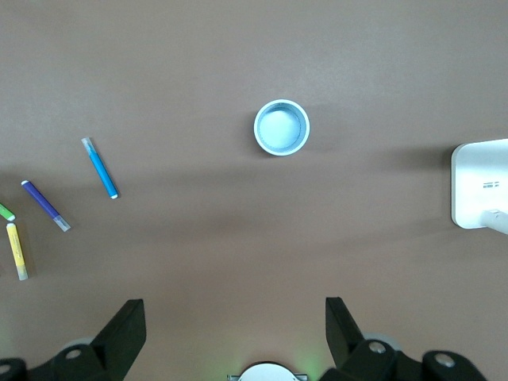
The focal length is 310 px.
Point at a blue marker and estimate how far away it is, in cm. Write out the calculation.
Position in the image: (94, 156)
Edges: (85, 138), (115, 197)
Size in pixels = √((115 − 85)² + (197 − 138)²) = 66 px
Actual size ≈ 13.2 cm
Depth = focal length × actual size / size in pixels = 310 × 13.2 / 66 = 62.0 cm
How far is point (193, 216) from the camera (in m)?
0.639
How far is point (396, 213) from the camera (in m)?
0.618
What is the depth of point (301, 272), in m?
0.656
